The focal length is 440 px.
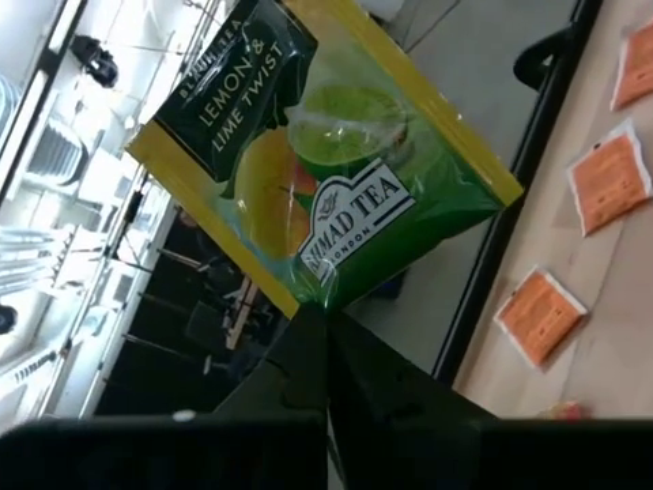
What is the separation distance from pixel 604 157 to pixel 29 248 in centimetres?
400.2

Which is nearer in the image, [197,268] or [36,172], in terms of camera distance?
[36,172]

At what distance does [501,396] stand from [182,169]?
1.232 ft

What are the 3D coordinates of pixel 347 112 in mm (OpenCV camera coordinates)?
(5, -31, 104)

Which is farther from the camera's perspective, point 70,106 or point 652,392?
point 70,106

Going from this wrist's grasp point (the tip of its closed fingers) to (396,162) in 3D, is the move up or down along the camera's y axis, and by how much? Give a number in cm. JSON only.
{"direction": "up", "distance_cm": 3.9}

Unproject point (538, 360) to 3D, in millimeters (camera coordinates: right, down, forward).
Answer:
(169, 93, 368)

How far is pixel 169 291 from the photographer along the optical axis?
419.8cm

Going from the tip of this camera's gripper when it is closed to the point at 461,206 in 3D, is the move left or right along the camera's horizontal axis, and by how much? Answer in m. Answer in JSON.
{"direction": "right", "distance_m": 0.029}

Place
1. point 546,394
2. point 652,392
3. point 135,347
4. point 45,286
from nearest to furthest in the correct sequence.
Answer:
point 652,392 < point 546,394 < point 45,286 < point 135,347

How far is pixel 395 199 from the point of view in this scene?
103 millimetres

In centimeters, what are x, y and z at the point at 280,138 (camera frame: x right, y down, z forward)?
(-1.1, -2.6, 10.8)

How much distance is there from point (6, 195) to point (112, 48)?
1568 mm

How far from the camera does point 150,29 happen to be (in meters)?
3.799

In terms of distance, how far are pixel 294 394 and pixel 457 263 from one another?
228.7cm

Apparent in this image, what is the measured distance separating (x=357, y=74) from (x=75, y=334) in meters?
4.622

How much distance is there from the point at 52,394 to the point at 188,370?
1.273 m

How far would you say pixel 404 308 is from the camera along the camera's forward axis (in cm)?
263.9

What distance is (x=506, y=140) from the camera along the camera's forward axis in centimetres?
223.9

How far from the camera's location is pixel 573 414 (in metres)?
0.320

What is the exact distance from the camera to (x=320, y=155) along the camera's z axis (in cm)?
10.6

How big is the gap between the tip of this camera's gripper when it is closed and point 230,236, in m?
0.034

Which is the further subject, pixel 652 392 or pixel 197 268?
pixel 197 268

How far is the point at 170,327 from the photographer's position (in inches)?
166.53

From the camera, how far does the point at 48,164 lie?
329.7cm

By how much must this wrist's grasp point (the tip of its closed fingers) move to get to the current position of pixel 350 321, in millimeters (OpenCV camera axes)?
(5, -3, -13)

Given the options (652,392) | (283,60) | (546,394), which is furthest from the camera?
(546,394)
